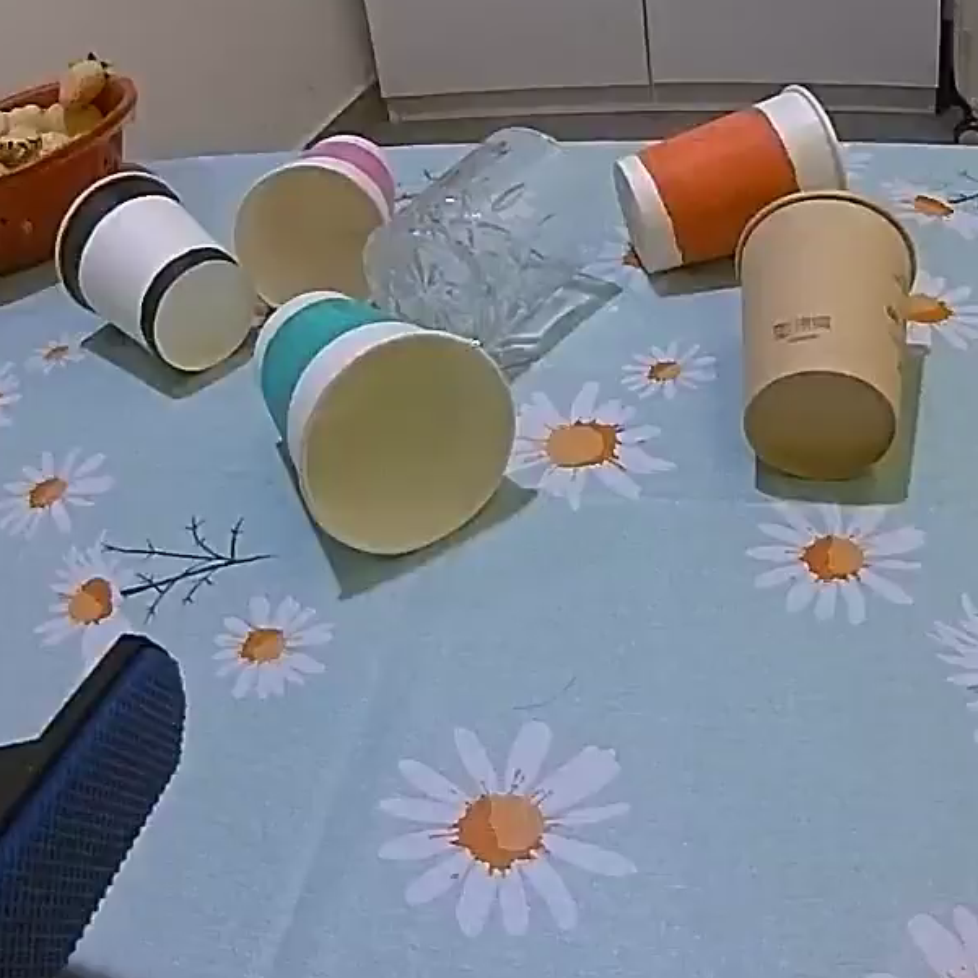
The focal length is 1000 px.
[request] If this photo were rotated 180 degrees, which side of the tan cup at <829, 264> would the teal-sleeved cup at <394, 417> be on: left or right?
[reply] right
[request] Counting items across the picture from one side, which side, right or left, should you count from for the tan cup at <829, 264> to be counted before the teal-sleeved cup at <394, 417>?
[reply] right
